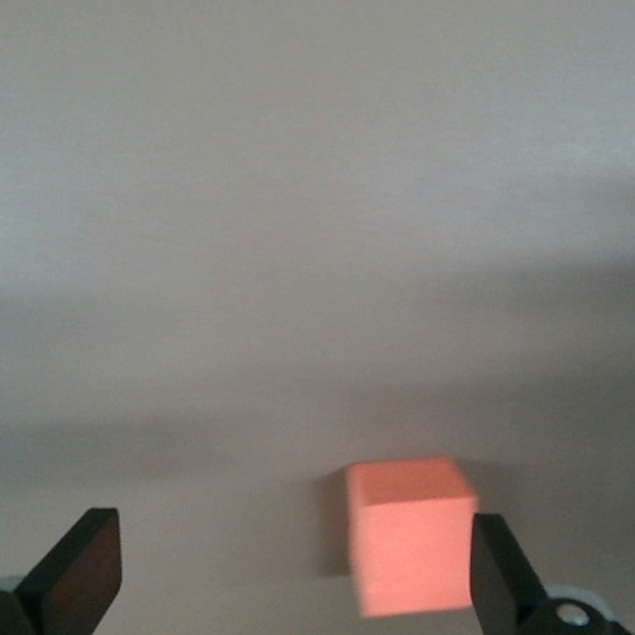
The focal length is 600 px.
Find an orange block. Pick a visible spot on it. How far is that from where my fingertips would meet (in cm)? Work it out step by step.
Where the fingertips would meet: at (296, 547), depth ≈ 16.4 cm
Orange block: at (409, 554), depth ≈ 31.2 cm
Ahead = object depth - fingertip depth = 31.2 - 16.4 = 14.8 cm
Right of the fingertips ≈ 5.0 cm
Down from the fingertips ≈ 6.0 cm
Distance = √(ahead² + right² + down²) = √(14.8² + 5.0² + 6.0²) = 16.7 cm
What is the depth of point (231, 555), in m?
0.362
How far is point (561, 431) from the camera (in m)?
0.367
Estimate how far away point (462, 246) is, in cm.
34.8
